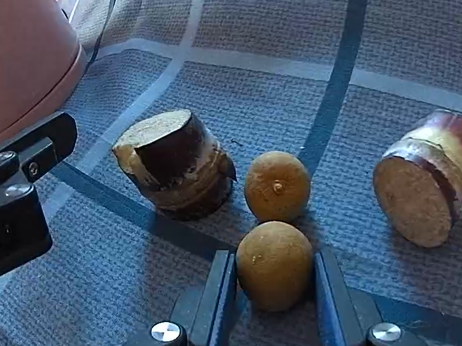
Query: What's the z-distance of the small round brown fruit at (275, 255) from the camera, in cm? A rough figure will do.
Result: 11
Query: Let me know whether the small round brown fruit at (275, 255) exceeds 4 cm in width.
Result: nope
